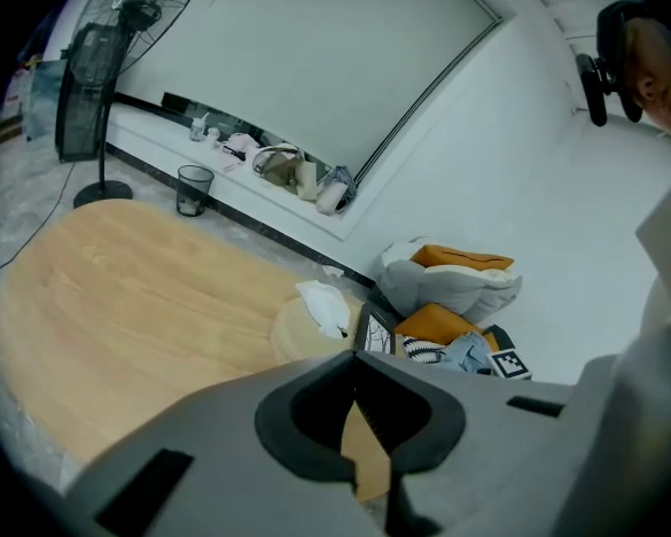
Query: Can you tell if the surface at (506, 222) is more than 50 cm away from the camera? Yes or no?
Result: Yes
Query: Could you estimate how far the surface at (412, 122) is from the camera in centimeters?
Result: 79.0
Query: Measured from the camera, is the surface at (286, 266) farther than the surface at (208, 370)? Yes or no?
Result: Yes
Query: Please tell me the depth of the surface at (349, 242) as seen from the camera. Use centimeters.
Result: 125.0
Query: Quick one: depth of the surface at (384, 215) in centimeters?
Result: 111.0
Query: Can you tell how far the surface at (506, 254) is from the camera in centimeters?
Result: 94.1
